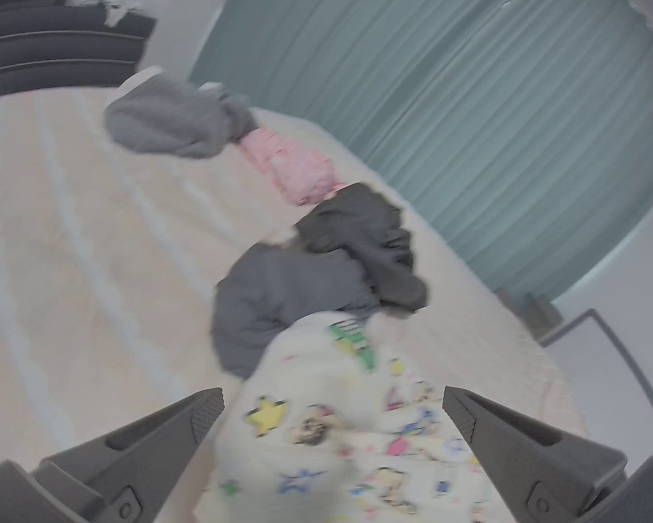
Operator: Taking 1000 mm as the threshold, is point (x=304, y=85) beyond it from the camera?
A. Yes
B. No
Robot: A
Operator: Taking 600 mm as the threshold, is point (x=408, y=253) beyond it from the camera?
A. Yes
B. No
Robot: B
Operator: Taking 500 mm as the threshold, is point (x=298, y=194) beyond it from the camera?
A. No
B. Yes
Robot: A
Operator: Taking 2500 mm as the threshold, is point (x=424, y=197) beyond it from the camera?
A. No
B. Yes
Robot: A
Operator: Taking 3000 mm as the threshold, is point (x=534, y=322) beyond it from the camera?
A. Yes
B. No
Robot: B
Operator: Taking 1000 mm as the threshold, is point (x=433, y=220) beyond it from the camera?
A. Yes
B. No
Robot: A
